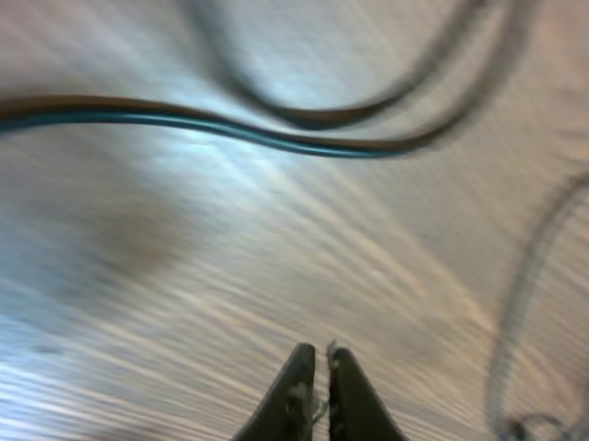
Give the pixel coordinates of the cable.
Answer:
[174,117]

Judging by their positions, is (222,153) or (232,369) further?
(232,369)

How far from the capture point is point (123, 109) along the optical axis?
120mm

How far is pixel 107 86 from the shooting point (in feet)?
0.38

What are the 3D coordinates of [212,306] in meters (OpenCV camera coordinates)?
(-0.030, 0.032, 0.157)

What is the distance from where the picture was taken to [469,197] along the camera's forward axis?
0.660ft

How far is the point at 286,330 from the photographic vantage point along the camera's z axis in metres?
0.18

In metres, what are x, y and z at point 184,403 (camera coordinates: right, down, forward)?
(-0.043, 0.073, 0.167)

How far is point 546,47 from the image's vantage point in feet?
0.62

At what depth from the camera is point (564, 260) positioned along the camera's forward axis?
10.57 inches

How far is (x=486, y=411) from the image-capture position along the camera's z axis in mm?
293

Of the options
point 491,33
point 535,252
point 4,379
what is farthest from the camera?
point 535,252

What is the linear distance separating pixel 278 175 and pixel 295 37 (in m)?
0.05

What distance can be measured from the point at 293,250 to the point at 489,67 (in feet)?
0.39

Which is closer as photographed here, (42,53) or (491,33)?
(42,53)

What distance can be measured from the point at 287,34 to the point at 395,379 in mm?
186

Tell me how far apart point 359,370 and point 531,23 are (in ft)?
0.60

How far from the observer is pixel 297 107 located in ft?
0.47
